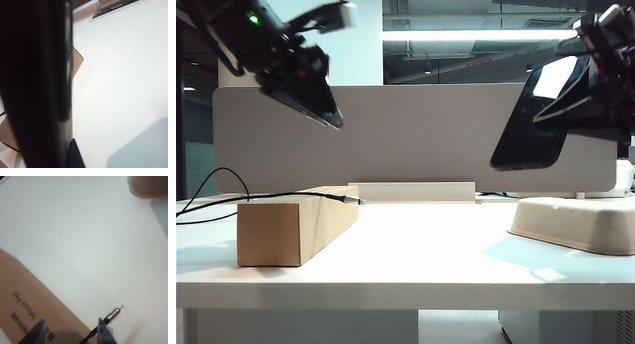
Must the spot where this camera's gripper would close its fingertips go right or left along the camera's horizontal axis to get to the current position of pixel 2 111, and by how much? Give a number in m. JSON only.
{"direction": "left", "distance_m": 0.305}

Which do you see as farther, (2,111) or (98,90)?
(2,111)

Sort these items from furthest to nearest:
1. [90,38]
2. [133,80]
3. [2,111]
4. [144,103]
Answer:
[2,111] → [90,38] → [133,80] → [144,103]

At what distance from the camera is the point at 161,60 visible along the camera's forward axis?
30.0cm

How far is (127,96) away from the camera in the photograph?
0.962 ft

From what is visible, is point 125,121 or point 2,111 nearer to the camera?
point 125,121

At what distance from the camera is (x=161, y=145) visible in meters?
0.211

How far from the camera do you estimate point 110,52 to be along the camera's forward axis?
1.365ft

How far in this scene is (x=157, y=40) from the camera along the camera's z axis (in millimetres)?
338

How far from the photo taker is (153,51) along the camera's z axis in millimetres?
325

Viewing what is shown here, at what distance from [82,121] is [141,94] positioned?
12.5 centimetres

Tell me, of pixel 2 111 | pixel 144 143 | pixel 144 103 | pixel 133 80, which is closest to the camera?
pixel 144 143

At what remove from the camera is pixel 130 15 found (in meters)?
0.473

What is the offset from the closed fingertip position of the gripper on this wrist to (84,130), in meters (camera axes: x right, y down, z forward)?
(0.014, 0.052, 0.207)

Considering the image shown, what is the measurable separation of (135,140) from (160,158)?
4.0 centimetres

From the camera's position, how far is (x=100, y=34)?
0.514 metres

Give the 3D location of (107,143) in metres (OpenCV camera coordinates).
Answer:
(0.038, 0.095, 0.258)

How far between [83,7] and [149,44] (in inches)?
21.61

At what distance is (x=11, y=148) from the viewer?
1.127 ft

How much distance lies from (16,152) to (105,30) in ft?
1.415

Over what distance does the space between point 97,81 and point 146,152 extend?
19.1 cm

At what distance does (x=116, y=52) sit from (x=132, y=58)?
6.0 cm

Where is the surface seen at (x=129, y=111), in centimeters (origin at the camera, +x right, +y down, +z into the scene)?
(7.6, 4.5, 27.1)

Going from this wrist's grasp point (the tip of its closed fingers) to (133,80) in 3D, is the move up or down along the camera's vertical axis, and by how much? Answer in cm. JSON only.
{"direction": "up", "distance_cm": 4.4}

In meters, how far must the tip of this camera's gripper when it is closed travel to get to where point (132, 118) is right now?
0.189

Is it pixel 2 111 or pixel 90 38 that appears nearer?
pixel 90 38

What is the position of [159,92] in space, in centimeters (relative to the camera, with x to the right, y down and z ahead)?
(12.0, 1.4, 26.1)
